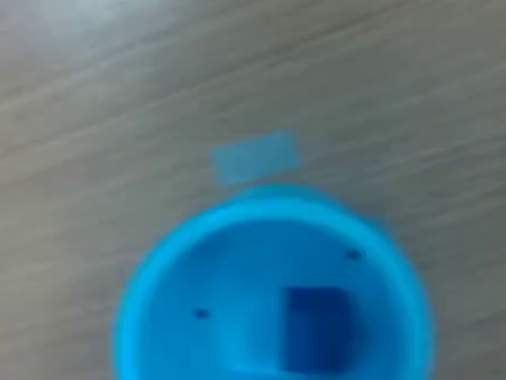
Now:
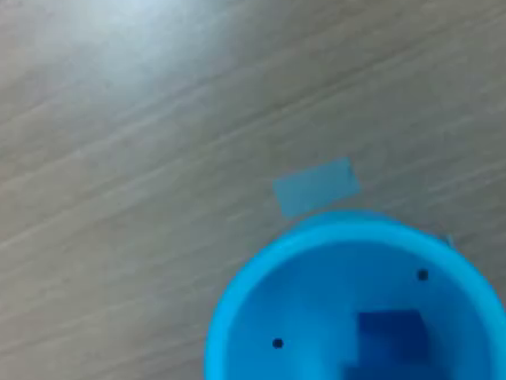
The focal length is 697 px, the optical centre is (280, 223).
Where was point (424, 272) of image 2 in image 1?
[354, 252]
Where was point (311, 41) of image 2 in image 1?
[262, 5]
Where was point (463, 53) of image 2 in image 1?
[415, 31]
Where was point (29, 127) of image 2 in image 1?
out of view
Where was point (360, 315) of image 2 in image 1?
[287, 290]
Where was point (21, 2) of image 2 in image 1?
out of view
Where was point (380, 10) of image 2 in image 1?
out of view
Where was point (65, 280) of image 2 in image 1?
out of view
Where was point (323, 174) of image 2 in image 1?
[265, 144]
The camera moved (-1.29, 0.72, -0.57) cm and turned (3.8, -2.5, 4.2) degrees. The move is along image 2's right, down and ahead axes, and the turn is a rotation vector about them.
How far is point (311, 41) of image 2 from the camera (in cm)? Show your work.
Match in image 1: (262, 5)
Lens distortion: small
Corrected for the turn = (262, 5) rotated by (-3.8, 2.5, -4.2) degrees = (279, 56)
Disparity in x = 279 - 311 = -32 px
Pixels from centre = 279 - 280 = -1 px
Depth = (focal length * move right - pixels from centre * move ahead) / disparity = (697 * (-1.29) - (-1) * (-0.57)) / (-32) = (-899.13 - 0.57) / (-32) = -899.7 / (-32) = 28.1 cm
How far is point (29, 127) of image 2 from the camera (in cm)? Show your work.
Match in image 1: out of view, so can't triangulate
Depth by eye ≈ 29.0 cm
